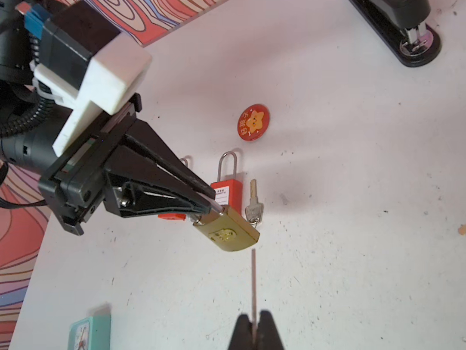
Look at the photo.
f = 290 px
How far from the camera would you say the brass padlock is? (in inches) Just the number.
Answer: 10
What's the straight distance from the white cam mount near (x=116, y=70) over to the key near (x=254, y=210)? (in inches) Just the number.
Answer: 9
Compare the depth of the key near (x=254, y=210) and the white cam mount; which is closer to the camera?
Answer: white cam mount
